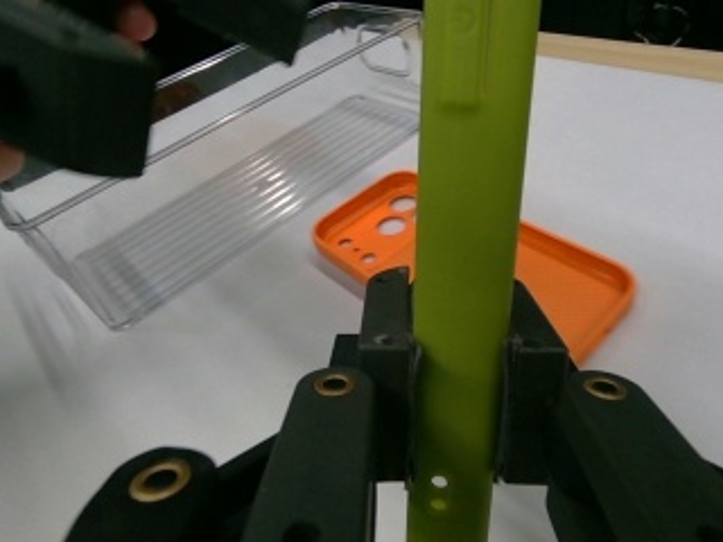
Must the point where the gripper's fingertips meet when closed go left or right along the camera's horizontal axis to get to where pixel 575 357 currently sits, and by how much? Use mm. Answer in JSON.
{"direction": "right", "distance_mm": 64}

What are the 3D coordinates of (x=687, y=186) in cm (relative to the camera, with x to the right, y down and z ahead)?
(16.4, -4.3, 23.5)

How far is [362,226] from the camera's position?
0.274 metres

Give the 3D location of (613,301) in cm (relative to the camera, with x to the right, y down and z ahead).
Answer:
(10.5, 1.3, 19.7)

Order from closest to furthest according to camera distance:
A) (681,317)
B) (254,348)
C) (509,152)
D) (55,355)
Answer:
(509,152) < (681,317) < (254,348) < (55,355)

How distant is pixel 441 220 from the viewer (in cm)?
7.1

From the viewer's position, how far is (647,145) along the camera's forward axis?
0.873 ft

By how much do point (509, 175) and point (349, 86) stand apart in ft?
1.223

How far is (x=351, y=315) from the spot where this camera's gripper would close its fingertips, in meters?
0.123

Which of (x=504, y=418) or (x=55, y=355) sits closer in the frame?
(x=504, y=418)

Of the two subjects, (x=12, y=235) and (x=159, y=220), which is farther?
(x=12, y=235)

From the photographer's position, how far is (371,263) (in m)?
0.251

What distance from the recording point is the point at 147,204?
35.3cm

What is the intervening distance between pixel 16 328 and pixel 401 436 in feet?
0.964

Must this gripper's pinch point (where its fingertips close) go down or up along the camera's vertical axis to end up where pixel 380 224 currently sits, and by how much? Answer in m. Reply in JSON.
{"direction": "up", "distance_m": 0.034}

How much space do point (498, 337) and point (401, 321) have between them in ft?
0.052

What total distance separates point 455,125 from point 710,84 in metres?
0.322

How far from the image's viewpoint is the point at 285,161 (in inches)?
13.80

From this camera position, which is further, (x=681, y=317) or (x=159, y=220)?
(x=159, y=220)

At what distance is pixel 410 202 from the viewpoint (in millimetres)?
281

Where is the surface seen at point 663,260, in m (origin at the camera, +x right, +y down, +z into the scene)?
(0.133, -0.004, 0.207)

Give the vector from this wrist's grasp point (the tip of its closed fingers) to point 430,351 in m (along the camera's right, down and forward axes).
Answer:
(-0.005, 0.004, -0.035)

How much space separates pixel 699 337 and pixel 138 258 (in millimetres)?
297

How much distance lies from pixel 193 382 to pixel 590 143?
0.252 m

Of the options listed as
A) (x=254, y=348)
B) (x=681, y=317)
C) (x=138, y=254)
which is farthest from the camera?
(x=138, y=254)

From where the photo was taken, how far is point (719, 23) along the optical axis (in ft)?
4.177

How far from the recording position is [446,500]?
8.3 centimetres
